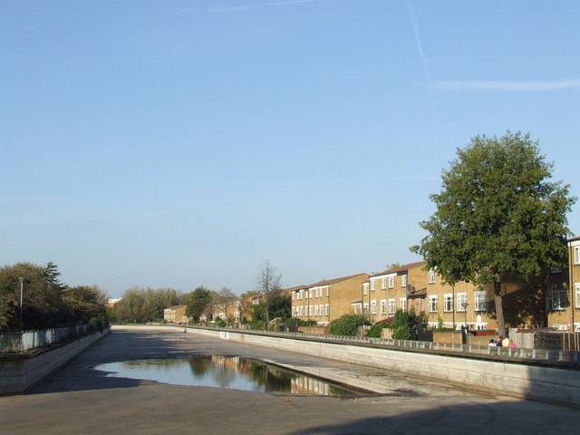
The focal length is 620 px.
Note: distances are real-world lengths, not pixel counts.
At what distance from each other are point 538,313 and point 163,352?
122ft

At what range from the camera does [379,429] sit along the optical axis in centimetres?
1806

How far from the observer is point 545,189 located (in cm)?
4934

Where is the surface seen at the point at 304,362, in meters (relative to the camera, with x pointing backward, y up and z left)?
(-48.59, -11.36, -1.17)

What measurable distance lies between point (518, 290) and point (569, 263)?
10012mm

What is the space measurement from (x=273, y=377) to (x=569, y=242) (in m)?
24.4

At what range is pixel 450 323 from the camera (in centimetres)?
6050

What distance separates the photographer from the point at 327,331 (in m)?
79.5

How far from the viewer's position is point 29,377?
2778 centimetres

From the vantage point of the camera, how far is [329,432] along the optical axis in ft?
56.5

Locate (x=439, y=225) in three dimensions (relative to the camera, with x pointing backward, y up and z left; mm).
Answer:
(-50812, -629, -12171)

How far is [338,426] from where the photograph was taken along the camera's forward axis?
18359mm

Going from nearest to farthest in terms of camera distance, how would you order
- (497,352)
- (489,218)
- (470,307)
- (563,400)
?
(563,400)
(497,352)
(489,218)
(470,307)

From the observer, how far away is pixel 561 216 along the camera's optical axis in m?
47.7

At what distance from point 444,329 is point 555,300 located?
1076cm

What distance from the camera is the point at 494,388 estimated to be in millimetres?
27000

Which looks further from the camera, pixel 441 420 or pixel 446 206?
pixel 446 206

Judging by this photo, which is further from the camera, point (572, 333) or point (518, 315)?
point (518, 315)

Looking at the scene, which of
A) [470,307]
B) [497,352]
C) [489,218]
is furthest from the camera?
[470,307]

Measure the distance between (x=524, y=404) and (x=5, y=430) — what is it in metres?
17.7

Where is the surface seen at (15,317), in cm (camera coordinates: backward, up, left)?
(-4362, -702, 1922)

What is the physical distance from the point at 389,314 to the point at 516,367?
51.4 metres
